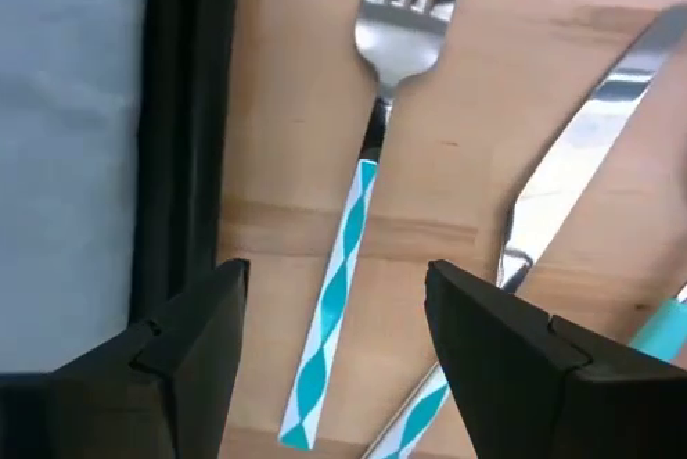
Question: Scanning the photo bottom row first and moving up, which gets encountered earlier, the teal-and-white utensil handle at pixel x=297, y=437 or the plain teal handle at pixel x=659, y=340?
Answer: the teal-and-white utensil handle

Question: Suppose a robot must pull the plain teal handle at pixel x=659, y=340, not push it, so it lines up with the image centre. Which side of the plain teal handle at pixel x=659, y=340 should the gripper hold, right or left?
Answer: left

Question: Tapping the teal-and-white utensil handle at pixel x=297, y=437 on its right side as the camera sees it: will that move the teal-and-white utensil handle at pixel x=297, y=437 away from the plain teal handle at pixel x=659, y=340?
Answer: yes

